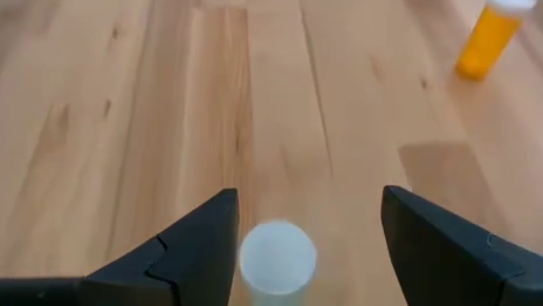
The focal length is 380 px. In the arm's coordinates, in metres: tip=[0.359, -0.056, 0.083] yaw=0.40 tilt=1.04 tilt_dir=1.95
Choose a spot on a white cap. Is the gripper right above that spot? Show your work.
White cap: pixel (277, 270)
Spot straight below the gripper: (302, 248)
Error right in the image ≈ -0.008 m
Error up in the image ≈ -0.007 m
Image right, in the arm's axes = (cos(yaw), sin(yaw)) = (cos(0.40), sin(0.40)) = (0.921, 0.389)
Image up, in the arm's axes = (-sin(yaw), cos(yaw)) = (-0.389, 0.921)
Move = error right × image right + error up × image up = -0.008 × (0.921, 0.389) + (-0.007) × (-0.389, 0.921) = (-0.005, -0.010) m
Target = tip + move = (0.359, -0.056) + (-0.005, -0.010) = (0.354, -0.066) m
Distance to move = √((-0.005)² + (-0.010)²) = 0.011 m
Lined up (within 0.02 m)? 0.011 < 0.02, so yes
